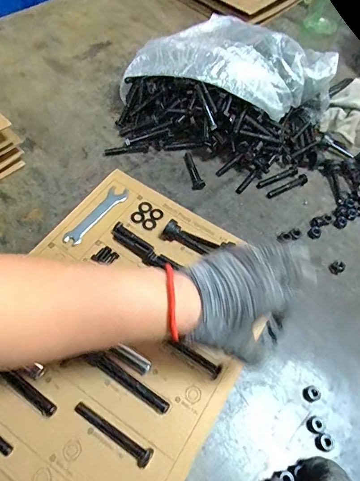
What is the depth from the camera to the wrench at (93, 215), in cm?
49.0
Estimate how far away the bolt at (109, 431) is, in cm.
35.3
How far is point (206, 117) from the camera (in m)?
0.51
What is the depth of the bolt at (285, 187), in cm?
54.7
